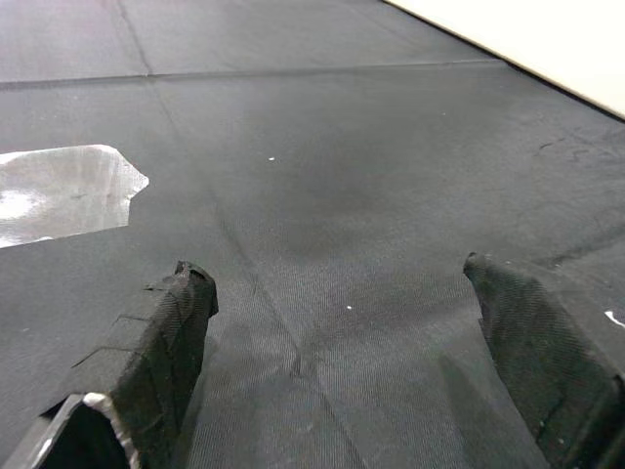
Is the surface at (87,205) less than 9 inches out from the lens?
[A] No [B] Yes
B
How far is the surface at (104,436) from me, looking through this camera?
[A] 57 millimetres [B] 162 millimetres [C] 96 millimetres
A
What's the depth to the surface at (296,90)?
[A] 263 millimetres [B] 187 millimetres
A
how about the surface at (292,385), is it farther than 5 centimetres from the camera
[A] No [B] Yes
B
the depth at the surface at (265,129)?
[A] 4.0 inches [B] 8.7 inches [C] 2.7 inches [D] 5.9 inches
B
